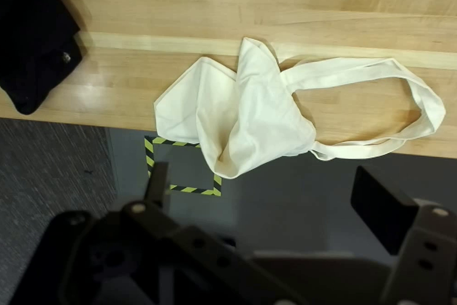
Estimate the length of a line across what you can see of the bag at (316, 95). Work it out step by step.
Real size ≈ 44.5 cm
Opposite edges: (155, 120), (423, 80)
Size in the image = √((423 - 155)² + (120 - 80)²) = 271 px
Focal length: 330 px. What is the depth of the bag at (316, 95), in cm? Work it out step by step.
Distance = focal length × real size / size in the image = 330 × 44.5 / 271 = 54.2 cm
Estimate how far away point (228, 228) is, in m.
2.349
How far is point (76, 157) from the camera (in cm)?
229.7
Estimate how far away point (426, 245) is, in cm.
9.1
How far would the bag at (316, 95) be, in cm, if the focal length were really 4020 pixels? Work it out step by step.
Distance = focal length × real size / size in the image = 4020 × 44.5 / 271 = 660.1 cm
